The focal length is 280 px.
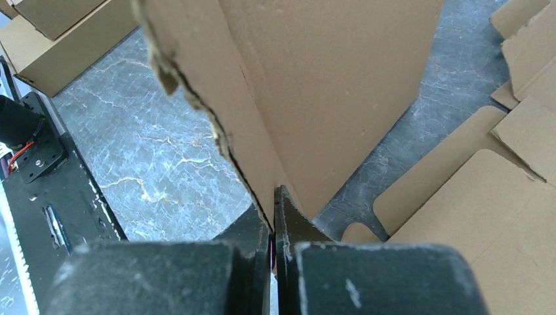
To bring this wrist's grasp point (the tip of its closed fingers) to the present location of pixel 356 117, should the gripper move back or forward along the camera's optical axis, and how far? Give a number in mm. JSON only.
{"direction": "forward", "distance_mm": 69}

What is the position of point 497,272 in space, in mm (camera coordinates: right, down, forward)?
(172, 88, 219)

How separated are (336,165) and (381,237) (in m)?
0.085

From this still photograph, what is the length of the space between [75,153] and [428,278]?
504mm

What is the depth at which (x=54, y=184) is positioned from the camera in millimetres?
400

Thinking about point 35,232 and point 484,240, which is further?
point 35,232

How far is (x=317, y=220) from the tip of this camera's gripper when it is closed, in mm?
149

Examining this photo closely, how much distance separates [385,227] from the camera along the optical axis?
0.264 metres

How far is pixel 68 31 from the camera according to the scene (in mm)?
465

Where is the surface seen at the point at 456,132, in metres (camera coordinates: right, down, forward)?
(0.179, -0.026, 0.281)

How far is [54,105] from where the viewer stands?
0.489 m

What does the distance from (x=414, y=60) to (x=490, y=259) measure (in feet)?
0.575

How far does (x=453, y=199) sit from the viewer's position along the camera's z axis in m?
0.252

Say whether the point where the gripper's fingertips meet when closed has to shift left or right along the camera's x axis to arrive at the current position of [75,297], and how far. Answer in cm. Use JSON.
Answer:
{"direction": "left", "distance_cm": 2.0}

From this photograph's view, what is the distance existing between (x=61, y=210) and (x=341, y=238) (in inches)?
14.45

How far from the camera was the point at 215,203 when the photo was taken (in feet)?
1.061

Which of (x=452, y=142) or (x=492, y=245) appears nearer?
(x=492, y=245)

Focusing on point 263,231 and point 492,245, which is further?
point 492,245

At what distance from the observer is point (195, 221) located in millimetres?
321

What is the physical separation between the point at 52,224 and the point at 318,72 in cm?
40.5

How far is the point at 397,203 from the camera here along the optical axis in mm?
271

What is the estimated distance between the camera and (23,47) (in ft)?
1.566

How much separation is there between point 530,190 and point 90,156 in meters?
0.519

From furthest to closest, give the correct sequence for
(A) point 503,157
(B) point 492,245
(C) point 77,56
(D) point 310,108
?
(C) point 77,56, (A) point 503,157, (B) point 492,245, (D) point 310,108

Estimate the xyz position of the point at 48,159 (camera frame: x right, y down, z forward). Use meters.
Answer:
(-0.338, 0.001, 0.416)

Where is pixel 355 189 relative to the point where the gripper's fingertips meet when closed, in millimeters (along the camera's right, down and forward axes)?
(82, 15, 139)

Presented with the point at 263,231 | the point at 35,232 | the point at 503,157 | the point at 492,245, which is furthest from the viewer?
the point at 35,232
